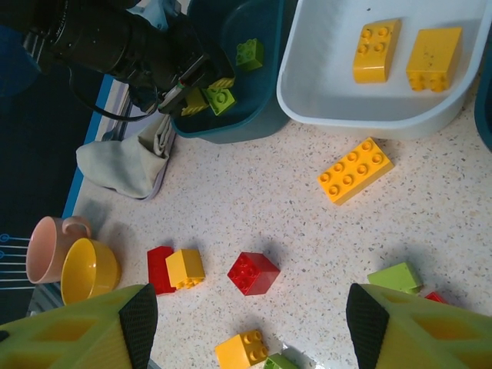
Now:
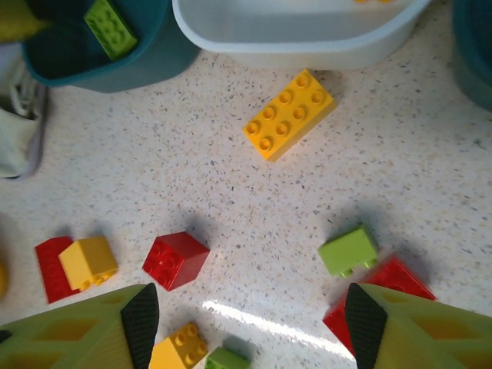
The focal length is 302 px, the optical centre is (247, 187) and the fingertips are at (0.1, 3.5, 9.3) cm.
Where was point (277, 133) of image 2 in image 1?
[343, 183]
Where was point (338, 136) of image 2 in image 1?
[394, 190]
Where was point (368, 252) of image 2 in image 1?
[409, 282]
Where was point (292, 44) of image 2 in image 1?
[357, 121]
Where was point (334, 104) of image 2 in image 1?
[391, 164]
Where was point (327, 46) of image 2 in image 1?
[386, 124]
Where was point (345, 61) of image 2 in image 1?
[401, 134]
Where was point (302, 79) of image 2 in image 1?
[366, 144]
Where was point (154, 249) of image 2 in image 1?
[239, 261]
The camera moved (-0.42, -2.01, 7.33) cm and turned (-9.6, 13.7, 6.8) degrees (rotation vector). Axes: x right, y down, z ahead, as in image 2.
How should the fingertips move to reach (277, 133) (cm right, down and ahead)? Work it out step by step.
Match in image 1: (343, 183)
Lens distortion: small
Corrected for the turn = (343, 183) rotated by (9.6, -13.7, -6.8) degrees = (265, 126)
Shift in x = 265 - 277 = -12 px
Pixels from centre = 265 - 247 = 18 px
Depth = (focal length * move right - pixels from centre * move ahead) / shift = (302 * (-0.42) - 18 * 7.33) / (-12) = (-126.84 - 131.94) / (-12) = -258.78 / (-12) = 21.6 cm
Right of the camera = (x - centre x) * depth / focal length = (277 - 247) * 21.6 / 302 = 2.1 cm
Down from the camera = (y - centre y) * depth / focal length = (133 - 187) * 21.6 / 302 = -3.9 cm
From the fingertips = (right, down, depth) - fingertips = (2.1, -3.9, 21.6) - (0.1, 3.5, 9.3) = (2.0, -7.4, 12.3) cm
Would the fingertips close on that exact spot? no
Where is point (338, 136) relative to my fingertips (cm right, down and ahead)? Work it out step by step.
Match in image 1: (394, 190)
Lens distortion: small
Corrected for the turn = (394, 190) rotated by (9.6, -13.7, -6.8) degrees = (311, 128)
Shift in x = 311 - 338 = -27 px
Pixels from centre = 311 - 247 = 64 px
Depth = (focal length * move right - pixels from centre * move ahead) / shift = (302 * (-0.42) - 64 * 7.33) / (-27) = (-126.84 - 469.12) / (-27) = -595.96 / (-27) = 22.1 cm
Right of the camera = (x - centre x) * depth / focal length = (338 - 247) * 22.1 / 302 = 6.7 cm
Down from the camera = (y - centre y) * depth / focal length = (136 - 187) * 22.1 / 302 = -3.7 cm
From the fingertips = (right, down, depth) - fingertips = (6.7, -3.7, 22.1) - (0.1, 3.5, 9.3) = (6.6, -7.2, 12.8) cm
Would the fingertips close on that exact spot? no
